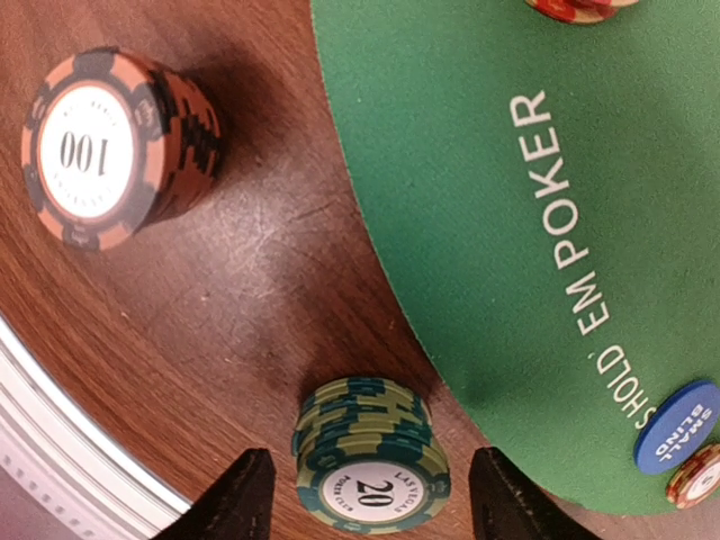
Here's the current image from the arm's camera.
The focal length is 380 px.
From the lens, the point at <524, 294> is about 9.7 cm away.
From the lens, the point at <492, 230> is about 9.2 cm away.
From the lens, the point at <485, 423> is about 11.1 cm away.
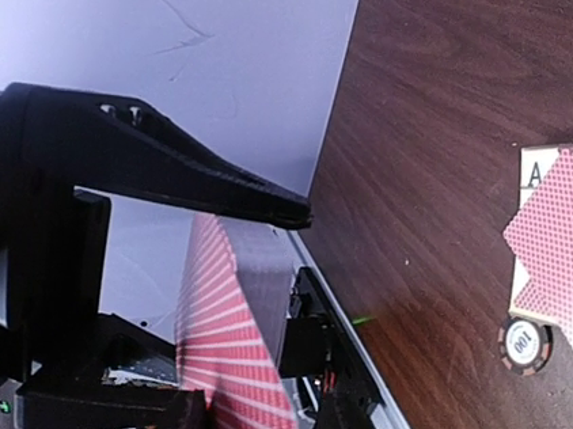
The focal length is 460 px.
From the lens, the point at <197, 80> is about 50.4 cm away.
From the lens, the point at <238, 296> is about 9.0 cm away.
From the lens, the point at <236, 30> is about 48.0 cm away.
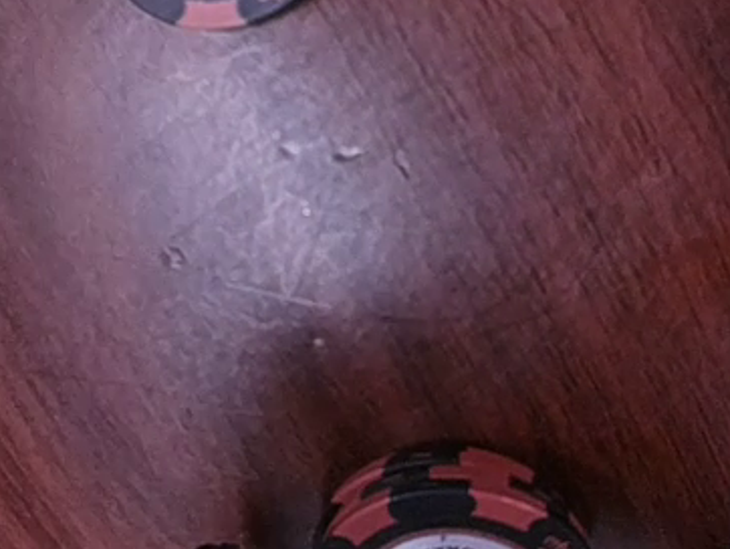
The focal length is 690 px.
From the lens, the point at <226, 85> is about 8.7 cm away.
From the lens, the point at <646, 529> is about 9.2 cm away.
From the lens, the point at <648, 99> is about 7.6 cm away.
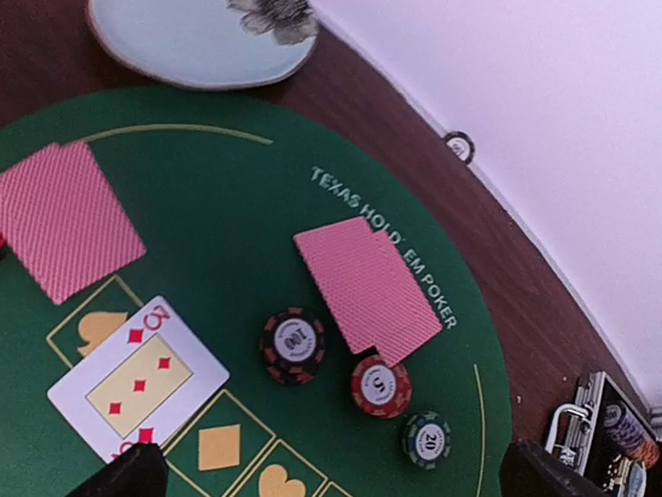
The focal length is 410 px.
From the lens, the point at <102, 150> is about 22.9 cm away.
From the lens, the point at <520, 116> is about 36.4 cm away.
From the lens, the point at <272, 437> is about 22.4 cm away.
